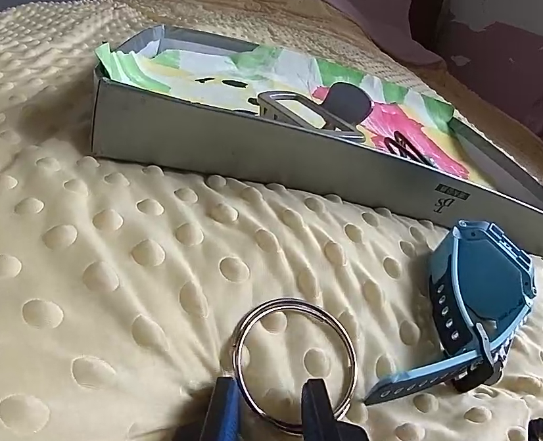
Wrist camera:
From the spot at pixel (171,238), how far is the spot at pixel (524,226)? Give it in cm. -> It's about 21.7 centimeters.
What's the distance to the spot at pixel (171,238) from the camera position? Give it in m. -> That's 0.138 meters.
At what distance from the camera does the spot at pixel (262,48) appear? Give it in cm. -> Approximately 38.6 centimeters.
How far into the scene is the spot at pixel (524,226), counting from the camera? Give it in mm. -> The depth is 227 millimeters.
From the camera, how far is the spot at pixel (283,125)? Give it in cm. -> I'd estimate 17.4 centimeters.
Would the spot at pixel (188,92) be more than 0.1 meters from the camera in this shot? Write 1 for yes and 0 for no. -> 1
